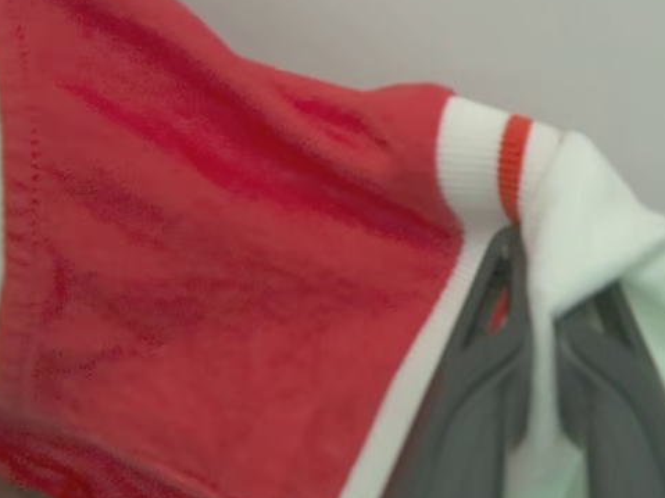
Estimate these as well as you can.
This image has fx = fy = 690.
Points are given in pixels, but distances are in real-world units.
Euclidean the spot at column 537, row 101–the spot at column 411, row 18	6 centimeters
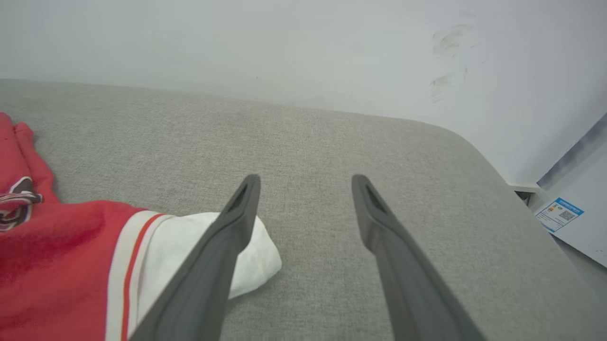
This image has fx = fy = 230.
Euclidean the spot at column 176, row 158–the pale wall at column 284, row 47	38 centimeters
